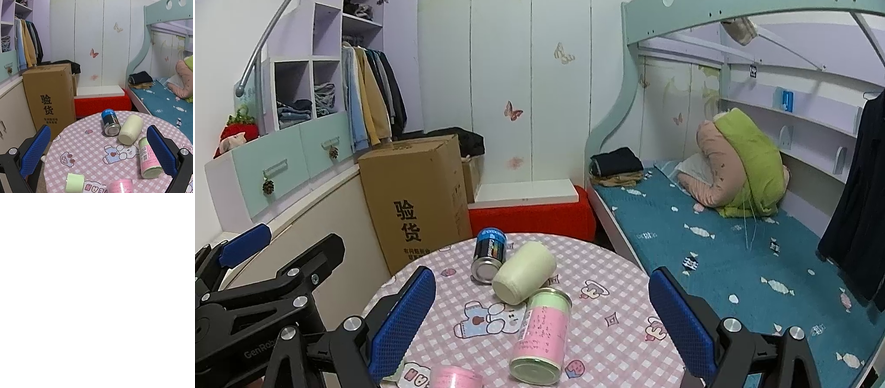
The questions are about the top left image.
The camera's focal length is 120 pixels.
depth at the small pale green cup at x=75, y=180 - 23.3 cm
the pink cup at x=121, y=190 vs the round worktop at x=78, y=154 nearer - the pink cup
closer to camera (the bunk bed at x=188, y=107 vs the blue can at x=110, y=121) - the blue can
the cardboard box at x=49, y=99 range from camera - 107.3 cm
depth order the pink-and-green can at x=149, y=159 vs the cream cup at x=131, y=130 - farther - the cream cup
